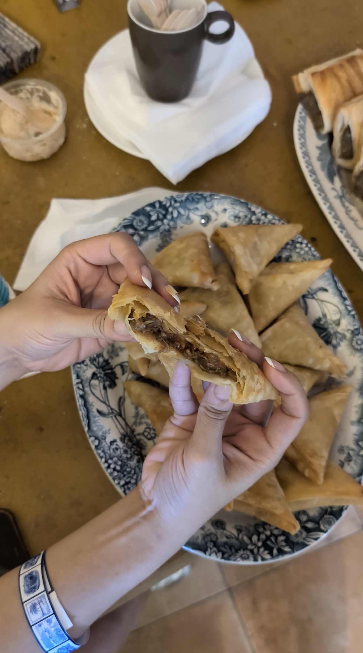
Prompt: How long is the golden baked pastry at (188, 344) in actual size? Reply in plain English.
Response: Maybe 9.9 centimeters.

Prompt: Is the white napkin at (190, 117) more than 10 centimeters in width? Return a boolean.
Response: True

Prompt: Guess how far the white napkin at (190, 117) is from the lens. Reply in plain English.
Response: Depth: 44.5 centimeters.

